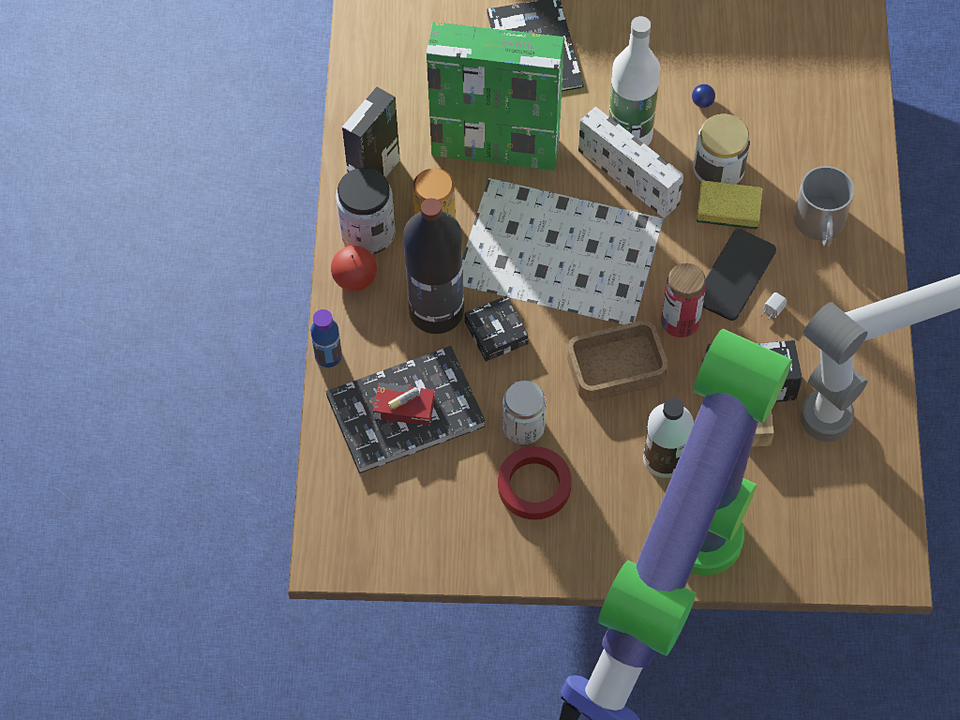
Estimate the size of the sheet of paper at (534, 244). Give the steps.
Physical size ≈ 29.5 cm
Opposite edges: (472, 230), (648, 272)
Apparent size = √((648 − 472)² + (272 − 230)²) = 181 px
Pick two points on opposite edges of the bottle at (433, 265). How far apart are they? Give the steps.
Physical size ≈ 8.5 cm
Opposite edges: (406, 266), (462, 264)
Apparent size = √((462 − 406)² + (266 − 264)²) = 56 px
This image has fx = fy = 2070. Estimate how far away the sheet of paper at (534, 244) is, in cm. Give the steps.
Depth = focal length × physical size / apparent size = 2070 × 29.5 / 181 = 337.4 cm
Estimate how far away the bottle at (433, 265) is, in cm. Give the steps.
Depth = focal length × physical size / apparent size = 2070 × 8.5 / 56 = 314.2 cm
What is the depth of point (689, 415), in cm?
306.9
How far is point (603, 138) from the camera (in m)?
3.348
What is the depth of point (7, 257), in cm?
415.8
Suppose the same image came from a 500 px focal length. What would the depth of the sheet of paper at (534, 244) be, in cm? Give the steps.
Depth = focal length × physical size / apparent size = 500 × 29.5 / 181 = 81.5 cm
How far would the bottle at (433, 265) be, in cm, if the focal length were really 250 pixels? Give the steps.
Depth = focal length × physical size / apparent size = 250 × 8.5 / 56 = 37.9 cm
